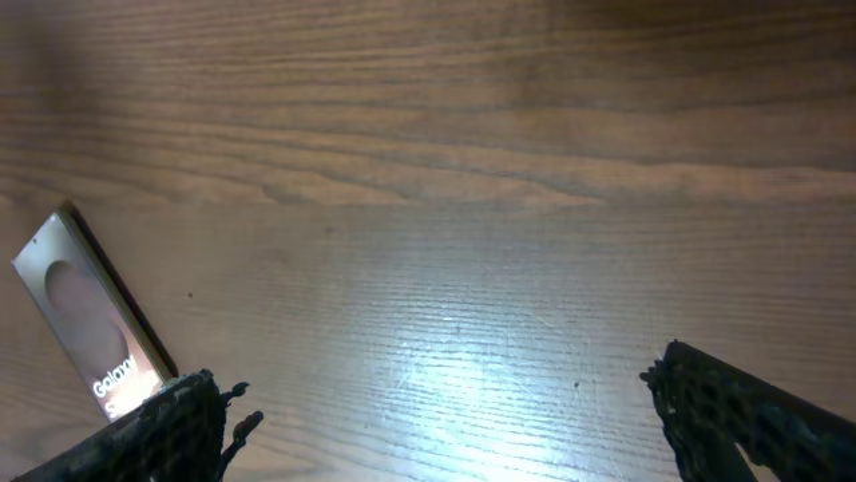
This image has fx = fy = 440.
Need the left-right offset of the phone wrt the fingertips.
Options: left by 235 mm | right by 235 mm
left by 235 mm
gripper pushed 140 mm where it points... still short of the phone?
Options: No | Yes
Yes
